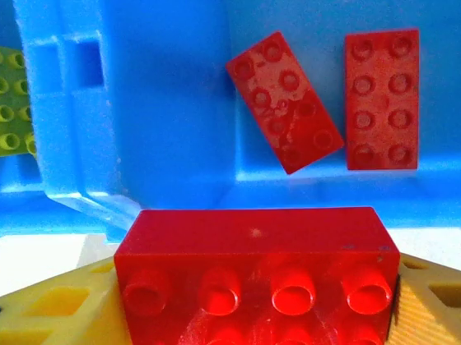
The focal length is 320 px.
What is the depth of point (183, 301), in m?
0.071
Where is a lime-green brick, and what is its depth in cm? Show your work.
Position in the image: (13, 127)
Edge pixels: (13, 49), (13, 154)
Apparent span = 154 - 49 = 105 px
True span ≈ 6.3 cm
Depth = focal length · true span / apparent span = 320 · 6.3 / 105 = 19.2 cm
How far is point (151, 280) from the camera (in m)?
0.067
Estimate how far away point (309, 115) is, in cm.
16.2
